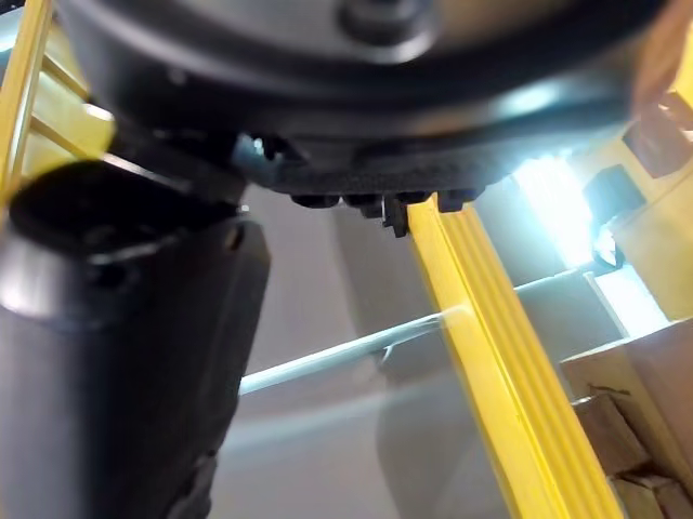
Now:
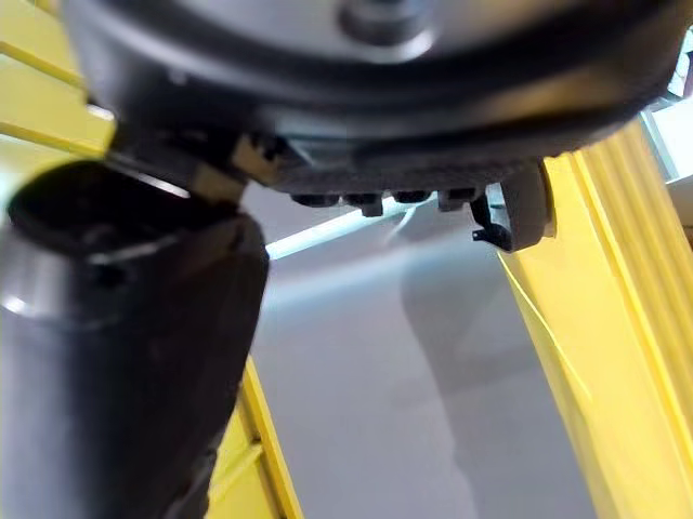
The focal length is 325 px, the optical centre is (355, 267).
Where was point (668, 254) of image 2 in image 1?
[550, 429]
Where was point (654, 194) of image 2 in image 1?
[536, 386]
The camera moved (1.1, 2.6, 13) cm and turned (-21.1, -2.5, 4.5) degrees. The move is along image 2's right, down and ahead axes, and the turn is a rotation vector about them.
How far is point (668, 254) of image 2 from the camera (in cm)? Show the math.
Same point in image 1: (550, 429)
Lens distortion: small
Without the rotation = (550, 429) rotated by (21.1, 2.5, -4.5) degrees = (557, 285)
Parallax in x = 557 - 668 = -111 px
Pixels from centre = 557 - 355 = 202 px
Depth = (focal length · move right - pixels from centre · move ahead) / parallax = (325 · 1.1 - 202 · 13) / (-111) = (357.5 - 2626) / (-111) = -2268.5 / (-111) = 20.4 cm
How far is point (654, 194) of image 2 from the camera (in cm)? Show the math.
Same point in image 1: (536, 386)
Lens distortion: small
Without the rotation = (536, 386) rotated by (21.1, 2.5, -4.5) degrees = (548, 248)
Parallax in x = 548 - 654 = -106 px
Pixels from centre = 548 - 355 = 193 px
Depth = (focal length · move right - pixels from centre · move ahead) / parallax = (325 · 1.1 - 193 · 13) / (-106) = (357.5 - 2509) / (-106) = -2151.5 / (-106) = 20.3 cm
